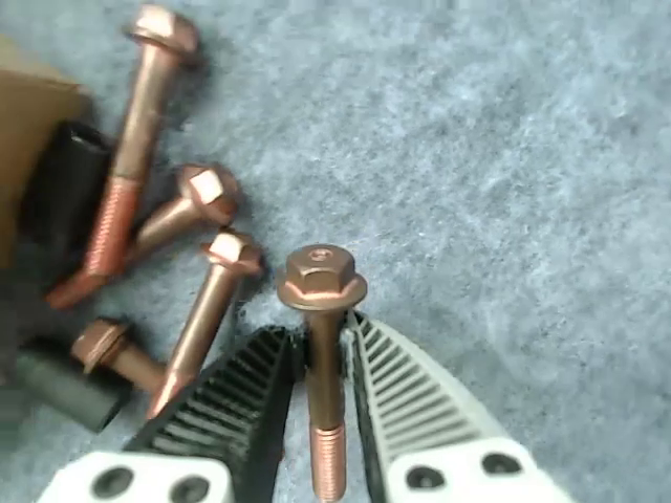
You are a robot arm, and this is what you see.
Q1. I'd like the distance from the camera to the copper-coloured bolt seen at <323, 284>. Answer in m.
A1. Along the camera's viewing axis, the copper-coloured bolt seen at <323, 284> is 0.111 m out.

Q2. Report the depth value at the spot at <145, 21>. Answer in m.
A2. The camera is separated from the spot at <145, 21> by 0.118 m.

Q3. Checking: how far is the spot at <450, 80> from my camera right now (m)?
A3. The spot at <450, 80> appears at a camera distance of 0.130 m.

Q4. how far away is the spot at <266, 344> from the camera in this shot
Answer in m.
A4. Measured from the camera, the spot at <266, 344> is 0.117 m away.

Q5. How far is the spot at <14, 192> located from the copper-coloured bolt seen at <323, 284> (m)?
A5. Between the spot at <14, 192> and the copper-coloured bolt seen at <323, 284>, the distance is 0.090 m.

